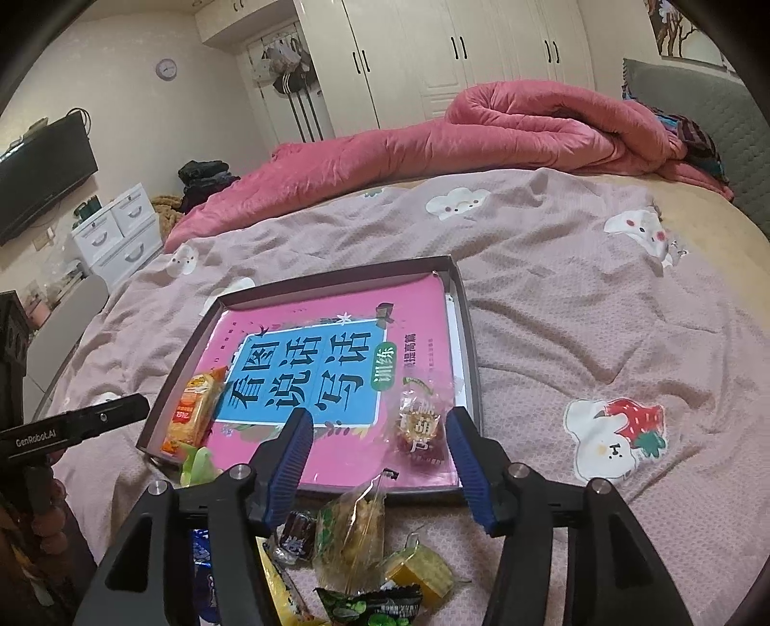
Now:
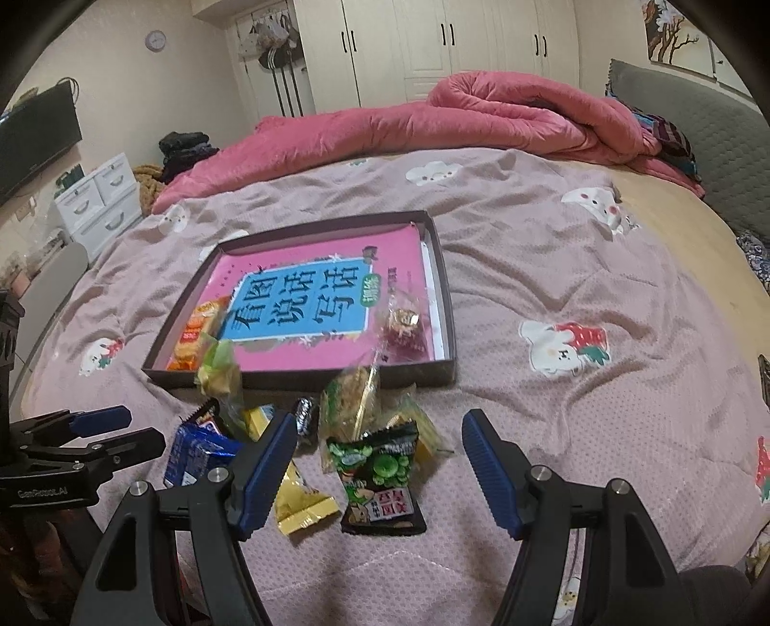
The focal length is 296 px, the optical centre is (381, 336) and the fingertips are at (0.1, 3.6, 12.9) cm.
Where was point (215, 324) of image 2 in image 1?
[209, 402]
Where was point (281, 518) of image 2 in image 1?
out of view
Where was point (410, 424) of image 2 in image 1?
[412, 588]
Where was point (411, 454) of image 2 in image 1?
[411, 615]
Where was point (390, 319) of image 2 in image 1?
[401, 426]
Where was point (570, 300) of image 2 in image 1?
[623, 368]
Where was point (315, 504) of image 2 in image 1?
out of view
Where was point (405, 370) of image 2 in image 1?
[417, 496]
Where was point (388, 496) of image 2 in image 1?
out of view
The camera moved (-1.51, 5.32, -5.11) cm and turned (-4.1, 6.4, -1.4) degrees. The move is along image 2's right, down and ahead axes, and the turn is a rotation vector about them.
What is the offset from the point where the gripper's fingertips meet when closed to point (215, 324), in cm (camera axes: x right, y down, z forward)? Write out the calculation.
In image 1: (209, 402)
Lens distortion: too large to triangulate
Estimated depth ≈ 27.6 cm
Right of the camera ≈ -17.4 cm
Down from the camera ≈ -1.3 cm
From the fingertips = (right, down, depth) − fingertips = (-17.4, -1.3, 27.6) − (0.1, 3.6, 12.9) = (-17.5, -4.9, 14.7) cm
If I closed now, would that point be between the fingertips? no
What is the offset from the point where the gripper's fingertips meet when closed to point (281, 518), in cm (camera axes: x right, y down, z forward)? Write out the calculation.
In image 1: out of view, so can't triangulate
Estimated depth ≈ 14.6 cm
Right of the camera ≈ -6.0 cm
Down from the camera ≈ 10.9 cm
From the fingertips = (right, down, depth) − fingertips = (-6.0, 10.9, 14.6) − (0.1, 3.6, 12.9) = (-6.1, 7.3, 1.7) cm
If I closed now, would that point be between the fingertips? no
